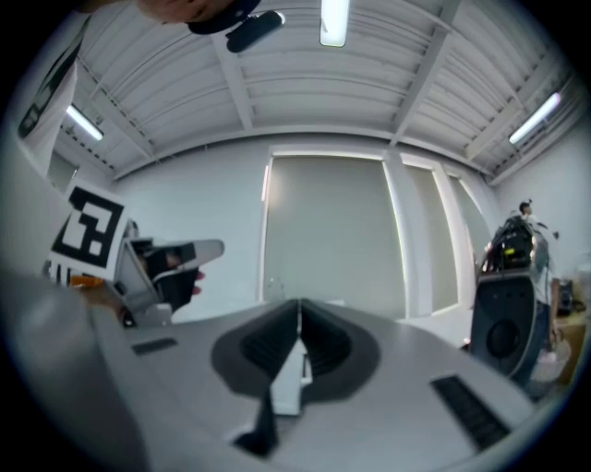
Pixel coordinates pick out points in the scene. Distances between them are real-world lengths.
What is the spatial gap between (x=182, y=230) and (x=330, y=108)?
91.51 inches

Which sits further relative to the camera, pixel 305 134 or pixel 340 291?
pixel 305 134

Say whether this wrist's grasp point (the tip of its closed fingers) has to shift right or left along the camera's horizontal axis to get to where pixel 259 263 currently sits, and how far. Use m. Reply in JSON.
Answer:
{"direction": "left", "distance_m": 0.359}

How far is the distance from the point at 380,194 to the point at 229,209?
71.41 inches

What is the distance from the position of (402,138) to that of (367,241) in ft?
5.13

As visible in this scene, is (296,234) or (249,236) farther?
(296,234)

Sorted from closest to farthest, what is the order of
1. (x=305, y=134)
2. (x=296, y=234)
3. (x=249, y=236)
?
(x=249, y=236), (x=296, y=234), (x=305, y=134)

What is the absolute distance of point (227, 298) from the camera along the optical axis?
1127 millimetres

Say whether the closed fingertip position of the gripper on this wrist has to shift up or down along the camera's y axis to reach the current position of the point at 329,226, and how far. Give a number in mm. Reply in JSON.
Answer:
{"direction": "up", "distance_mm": 129}

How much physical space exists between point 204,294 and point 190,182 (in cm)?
144.9

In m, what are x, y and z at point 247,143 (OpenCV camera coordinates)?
(-0.694, -1.265, 1.683)

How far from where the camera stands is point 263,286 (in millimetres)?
1337

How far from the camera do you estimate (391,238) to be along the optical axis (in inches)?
55.75

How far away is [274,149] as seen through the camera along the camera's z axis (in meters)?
1.70

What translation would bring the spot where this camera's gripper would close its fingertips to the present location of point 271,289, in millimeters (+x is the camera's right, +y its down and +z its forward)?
(-260, 512, 1222)

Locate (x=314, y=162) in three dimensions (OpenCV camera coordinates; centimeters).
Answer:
(22.8, -94.8, 173.0)

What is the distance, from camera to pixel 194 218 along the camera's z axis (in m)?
1.38

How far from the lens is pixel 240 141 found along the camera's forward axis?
1.71m

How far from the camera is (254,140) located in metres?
1.69

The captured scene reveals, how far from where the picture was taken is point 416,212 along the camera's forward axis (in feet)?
4.36

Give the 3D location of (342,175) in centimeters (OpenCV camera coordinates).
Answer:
(57.4, -74.3, 165.9)

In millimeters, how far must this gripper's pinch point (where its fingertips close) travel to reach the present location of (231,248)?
1321

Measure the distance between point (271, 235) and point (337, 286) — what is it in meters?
0.87

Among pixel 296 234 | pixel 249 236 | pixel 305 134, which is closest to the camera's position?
pixel 249 236

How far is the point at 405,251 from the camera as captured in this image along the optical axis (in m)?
1.33

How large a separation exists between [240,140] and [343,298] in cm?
242.2

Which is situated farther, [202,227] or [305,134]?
[305,134]
